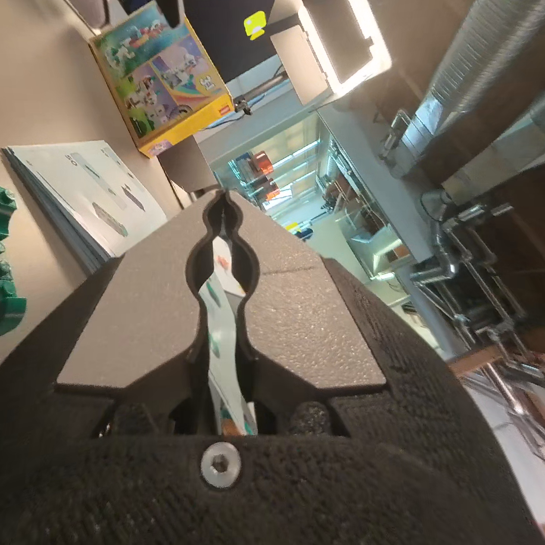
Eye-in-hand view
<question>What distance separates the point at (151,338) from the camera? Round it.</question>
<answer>Around 0.07 m</answer>
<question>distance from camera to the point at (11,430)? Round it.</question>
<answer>Around 0.06 m</answer>
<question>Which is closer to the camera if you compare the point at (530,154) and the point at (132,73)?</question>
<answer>The point at (132,73)</answer>
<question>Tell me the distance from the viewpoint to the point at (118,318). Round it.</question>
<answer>Around 0.08 m</answer>
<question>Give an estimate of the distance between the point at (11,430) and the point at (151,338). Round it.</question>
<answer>Around 0.03 m</answer>
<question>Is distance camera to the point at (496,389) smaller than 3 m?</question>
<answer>Nope</answer>
